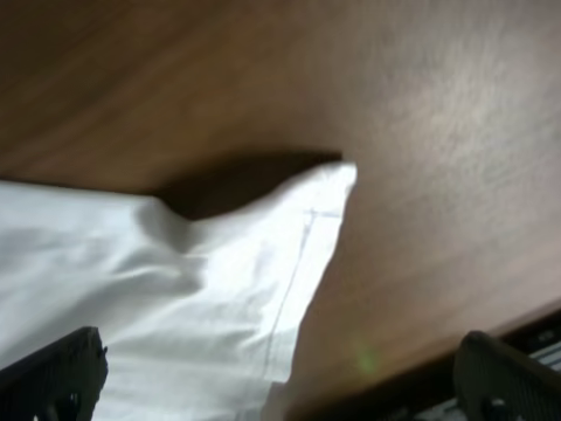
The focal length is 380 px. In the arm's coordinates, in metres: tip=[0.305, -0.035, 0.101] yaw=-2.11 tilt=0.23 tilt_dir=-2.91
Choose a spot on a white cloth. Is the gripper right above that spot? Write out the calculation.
White cloth: at (42, 261)
Spot straight below the gripper: (244, 152)
Offset right in the picture ≈ -0.114 m
Offset up in the picture ≈ -0.058 m
Picture right, in the arm's axes = (cos(yaw), sin(yaw)) = (cos(-2.11), sin(-2.11)) = (-0.513, -0.858)
Picture up, in the arm's axes = (-sin(yaw), cos(yaw)) = (0.858, -0.513)
Move = offset right · picture right + offset up · picture up = -0.114 · (-0.513, -0.858) + (-0.058) · (0.858, -0.513) = (0.009, 0.128) m
New position = tip + move = (0.305, -0.035) + (0.009, 0.128) = (0.314, 0.093) m
Distance to move = √(0.009² + 0.128²) = 0.128 m
Lined up (within 0.02 m)? 0.128 ≥ 0.02, so no
